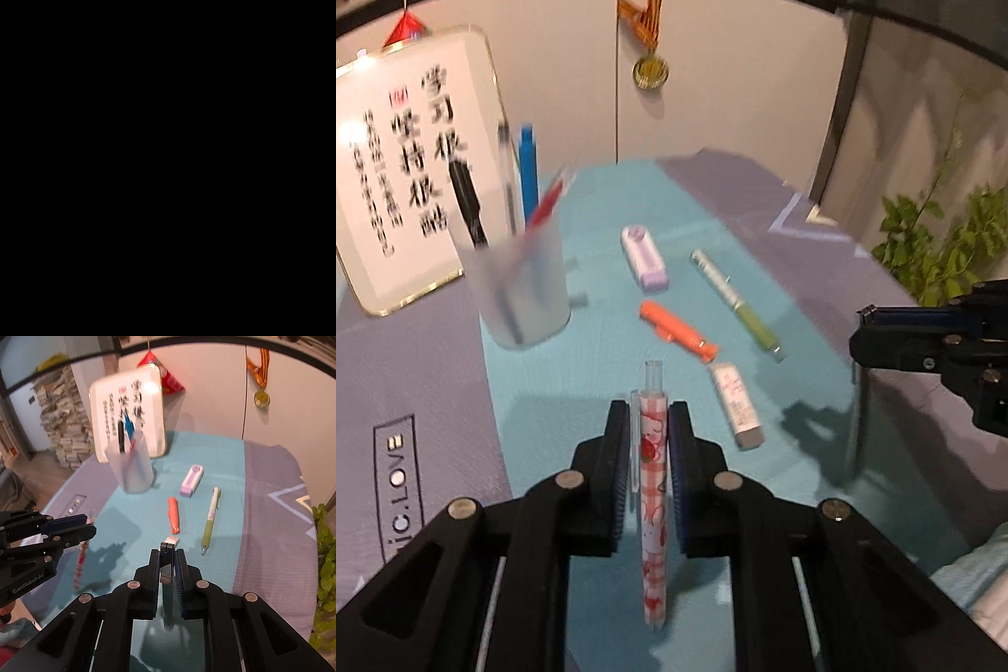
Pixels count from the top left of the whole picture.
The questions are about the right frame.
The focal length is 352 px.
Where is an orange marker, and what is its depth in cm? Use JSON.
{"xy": [677, 330], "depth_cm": 25.2}
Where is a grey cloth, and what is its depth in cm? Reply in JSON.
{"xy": [380, 397], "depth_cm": 20.5}
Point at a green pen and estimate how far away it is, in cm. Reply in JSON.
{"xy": [736, 299], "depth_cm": 27.9}
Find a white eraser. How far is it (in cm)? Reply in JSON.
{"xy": [736, 402], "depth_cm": 21.4}
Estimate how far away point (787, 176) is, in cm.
80.0
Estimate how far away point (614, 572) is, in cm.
15.0
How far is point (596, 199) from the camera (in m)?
0.387
